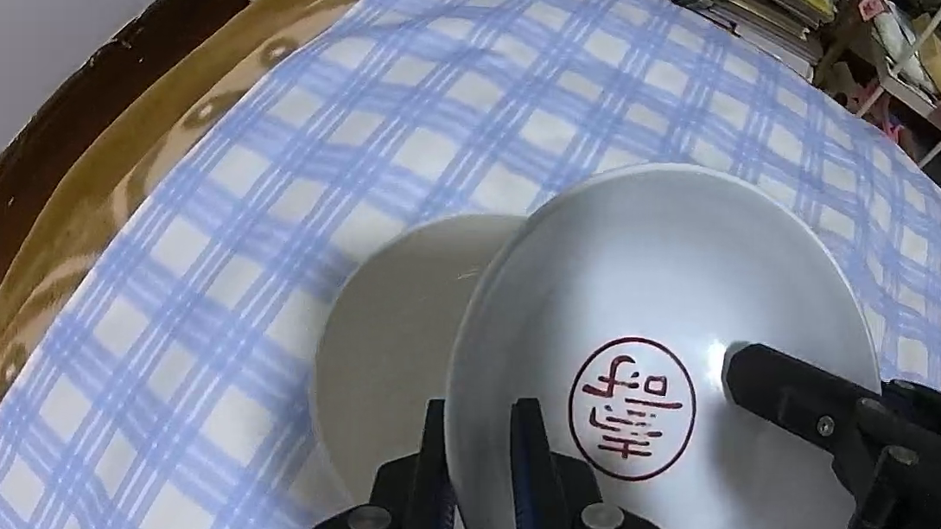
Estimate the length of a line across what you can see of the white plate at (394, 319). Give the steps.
Real span ≈ 10.0 cm
Edges: (333, 467), (450, 218)
Span in the image = √((450 − 333)² + (467 − 218)²) = 275 px
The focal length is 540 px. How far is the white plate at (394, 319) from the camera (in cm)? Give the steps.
Depth = focal length × real span ÷ span in the image = 540 × 10.0 ÷ 275 = 19.6 cm
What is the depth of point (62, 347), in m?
0.227
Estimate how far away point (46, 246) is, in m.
0.342
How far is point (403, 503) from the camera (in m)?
0.085
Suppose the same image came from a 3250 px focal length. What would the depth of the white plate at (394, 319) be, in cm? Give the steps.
Depth = focal length × real span ÷ span in the image = 3250 × 10.0 ÷ 275 = 118.2 cm
